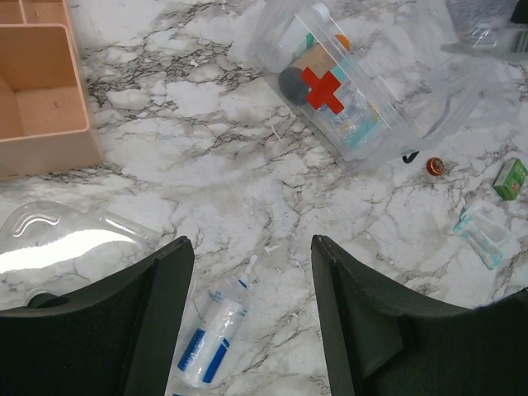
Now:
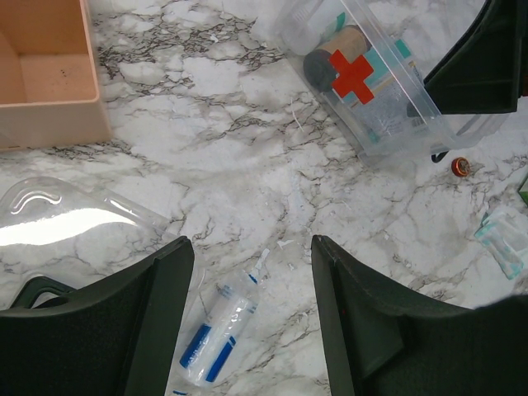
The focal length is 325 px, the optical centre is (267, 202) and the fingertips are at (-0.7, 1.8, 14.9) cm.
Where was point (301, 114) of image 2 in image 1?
[280, 127]
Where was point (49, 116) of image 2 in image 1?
[44, 146]
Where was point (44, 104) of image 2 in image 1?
[40, 136]
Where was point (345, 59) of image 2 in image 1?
[314, 75]
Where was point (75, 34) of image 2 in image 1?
[64, 68]
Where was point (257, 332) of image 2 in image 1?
[250, 334]
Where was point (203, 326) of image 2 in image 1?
[198, 331]
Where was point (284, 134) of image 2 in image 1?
[264, 147]
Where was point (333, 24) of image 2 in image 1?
[303, 43]
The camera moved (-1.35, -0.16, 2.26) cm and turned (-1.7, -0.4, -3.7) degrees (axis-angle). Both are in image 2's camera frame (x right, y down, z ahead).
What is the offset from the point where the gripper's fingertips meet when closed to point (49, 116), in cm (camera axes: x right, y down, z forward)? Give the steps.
In image 1: (44, 146)
Lens distortion: small
Without the rotation = (44, 146) rotated by (1.7, 0.4, 3.7) degrees = (50, 122)
Shift in y = 122 - 116 = 6 px, too small to triangulate
Estimated depth ~ 21.2 cm
Right of the camera ~ -14.4 cm
Down from the camera ~ -5.7 cm
From the fingertips = (right, down, depth) - fingertips = (-14.4, -5.7, 21.2) - (-0.7, 1.8, 14.9) = (-13.7, -7.5, 6.3) cm
Between the fingers? no
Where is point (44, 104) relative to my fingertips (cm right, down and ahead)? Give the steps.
In image 1: (40, 136)
Lens distortion: small
Without the rotation = (40, 136) rotated by (1.7, 0.4, 3.7) degrees = (47, 112)
Shift in y = 112 - 104 = 8 px, too small to triangulate
Estimated depth ~ 19.4 cm
Right of the camera ~ -13.5 cm
Down from the camera ~ -5.9 cm
From the fingertips = (right, down, depth) - fingertips = (-13.5, -5.9, 19.4) - (-0.7, 1.8, 14.9) = (-12.8, -7.7, 4.5) cm
Between the fingers? no
